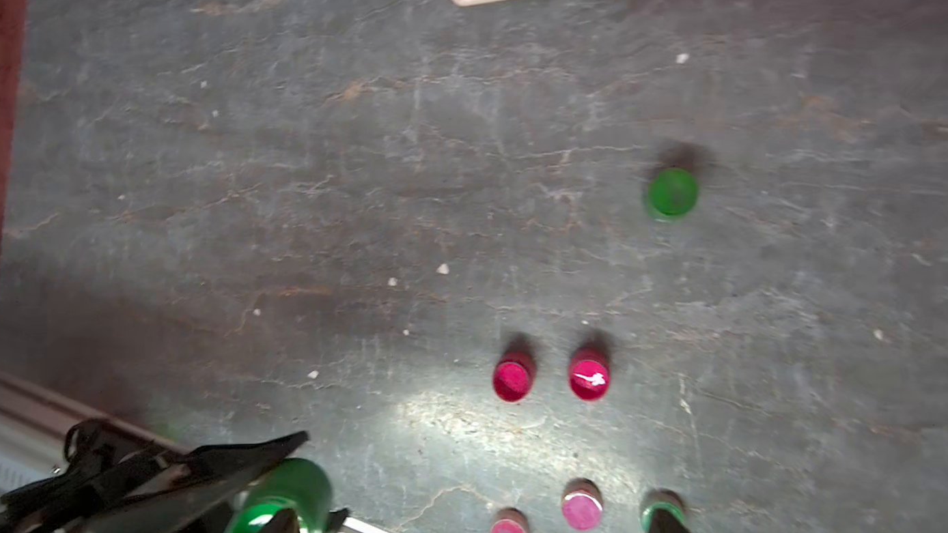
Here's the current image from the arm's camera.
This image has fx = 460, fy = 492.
Edge to edge, the green lid at pixel x=673, y=192 spans 3.3 cm.
